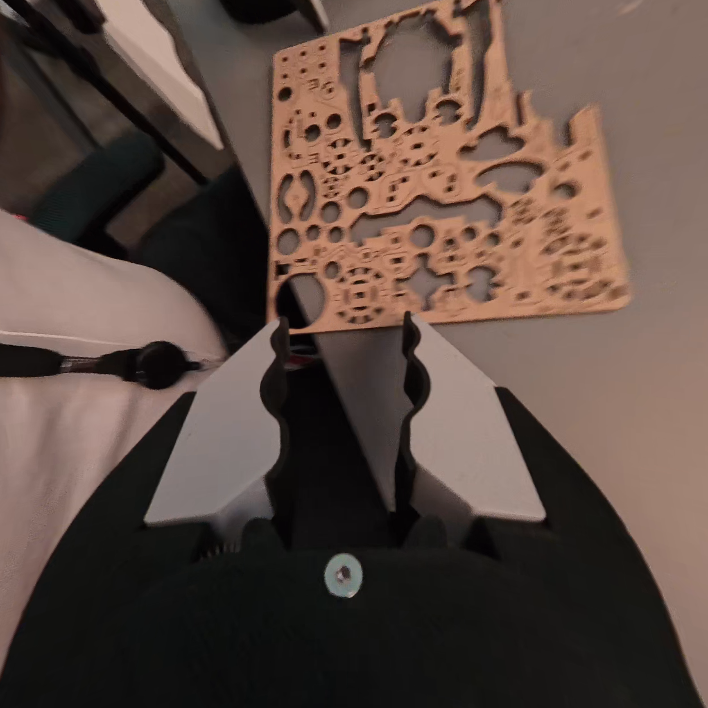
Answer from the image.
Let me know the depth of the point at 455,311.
It's 156 millimetres away.
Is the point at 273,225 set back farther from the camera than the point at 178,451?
Yes
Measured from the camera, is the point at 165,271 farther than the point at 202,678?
Yes
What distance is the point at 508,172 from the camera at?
The depth is 163 millimetres.
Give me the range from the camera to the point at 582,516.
Depth: 63 millimetres.
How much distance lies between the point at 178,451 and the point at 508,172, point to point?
Close to 184 millimetres.
